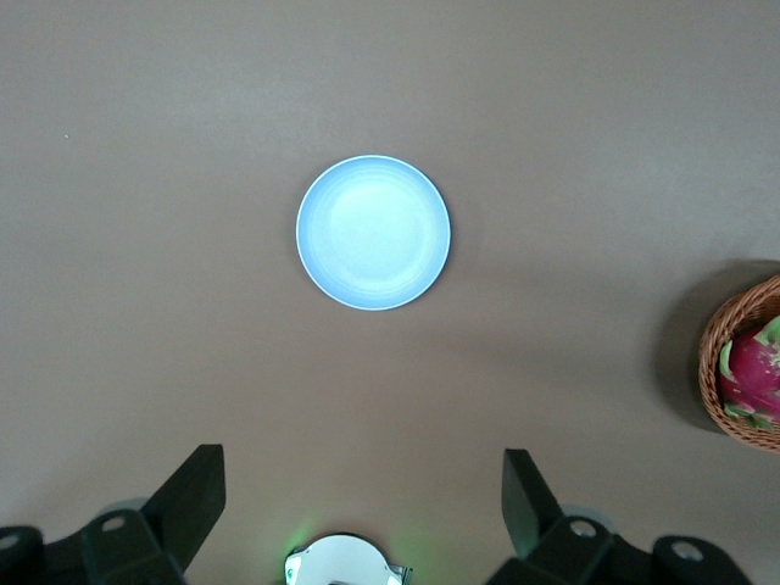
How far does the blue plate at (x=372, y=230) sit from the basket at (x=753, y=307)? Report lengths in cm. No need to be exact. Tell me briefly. ~49 cm
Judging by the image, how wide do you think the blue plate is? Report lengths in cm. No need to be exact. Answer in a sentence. I'd say 20 cm.
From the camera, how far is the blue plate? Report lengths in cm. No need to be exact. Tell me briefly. Around 63 cm.
